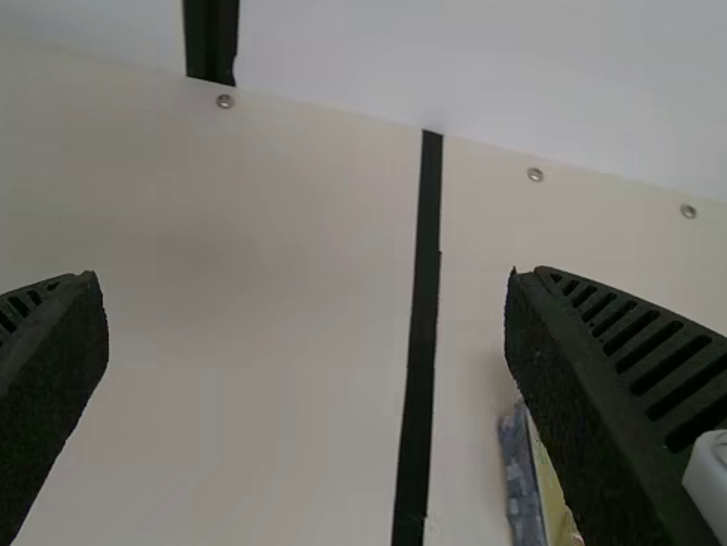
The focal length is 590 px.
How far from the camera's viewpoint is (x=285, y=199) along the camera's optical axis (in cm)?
41.7

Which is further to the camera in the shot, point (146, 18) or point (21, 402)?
point (146, 18)

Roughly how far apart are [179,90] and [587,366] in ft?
1.407

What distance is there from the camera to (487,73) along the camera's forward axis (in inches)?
16.76

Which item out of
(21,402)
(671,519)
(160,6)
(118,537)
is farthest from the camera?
(160,6)

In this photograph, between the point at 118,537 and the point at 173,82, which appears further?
the point at 173,82

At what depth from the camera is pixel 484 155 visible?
0.481 m

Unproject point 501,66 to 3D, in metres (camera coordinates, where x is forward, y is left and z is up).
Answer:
(0.419, -0.100, 0.149)

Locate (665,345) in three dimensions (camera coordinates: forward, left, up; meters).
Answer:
(0.086, -0.044, -0.010)

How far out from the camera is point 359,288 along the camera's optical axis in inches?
15.55

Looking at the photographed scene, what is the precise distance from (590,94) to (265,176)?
0.248m

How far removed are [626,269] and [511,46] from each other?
191 mm

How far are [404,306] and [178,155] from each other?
0.194 meters

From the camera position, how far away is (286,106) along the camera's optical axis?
460mm

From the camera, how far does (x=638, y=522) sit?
0.066m

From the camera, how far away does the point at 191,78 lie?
45.3cm

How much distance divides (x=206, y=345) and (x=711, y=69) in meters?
0.388

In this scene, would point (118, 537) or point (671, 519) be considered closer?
point (671, 519)

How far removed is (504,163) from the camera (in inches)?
18.99

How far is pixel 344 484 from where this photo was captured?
0.333 metres

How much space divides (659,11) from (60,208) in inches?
16.05

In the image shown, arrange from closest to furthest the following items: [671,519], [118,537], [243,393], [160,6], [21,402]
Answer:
1. [671,519]
2. [21,402]
3. [118,537]
4. [243,393]
5. [160,6]

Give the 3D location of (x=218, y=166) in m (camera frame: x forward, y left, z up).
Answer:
(0.418, 0.105, 0.077)
